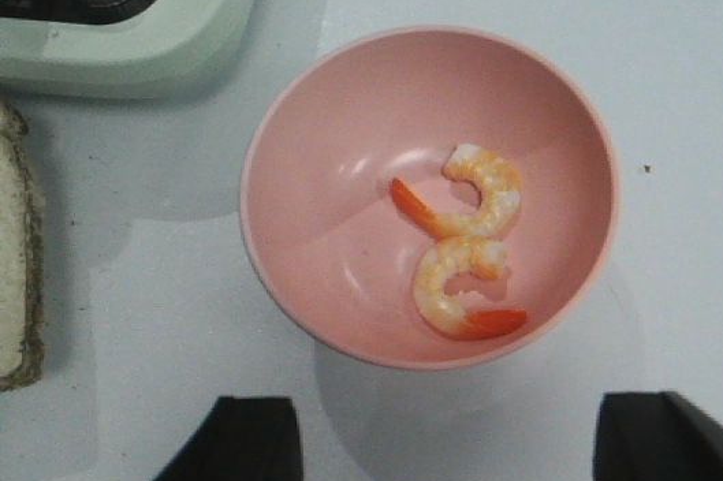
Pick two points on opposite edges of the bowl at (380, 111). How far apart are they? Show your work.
Physical size ~ 13.2 cm
Edge pixels: (241, 198), (617, 198)
Size in pixels = 617 - 241 = 376 px
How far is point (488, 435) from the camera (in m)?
0.27
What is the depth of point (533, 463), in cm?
26.4
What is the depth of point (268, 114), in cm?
25.0
